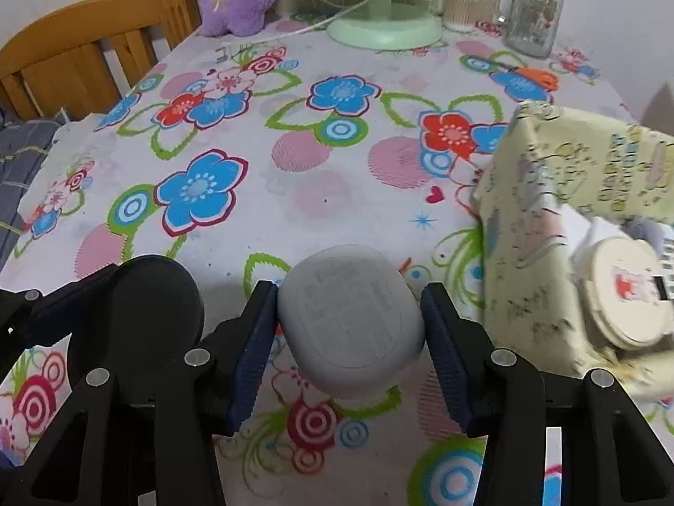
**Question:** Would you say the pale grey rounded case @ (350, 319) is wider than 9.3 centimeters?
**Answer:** Nope.

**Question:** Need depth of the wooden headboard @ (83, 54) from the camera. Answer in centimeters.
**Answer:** Around 59.4 centimeters.

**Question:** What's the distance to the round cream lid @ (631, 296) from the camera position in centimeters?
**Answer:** Around 14.5 centimeters.

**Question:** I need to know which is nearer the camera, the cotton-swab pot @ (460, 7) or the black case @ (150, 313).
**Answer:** The black case.

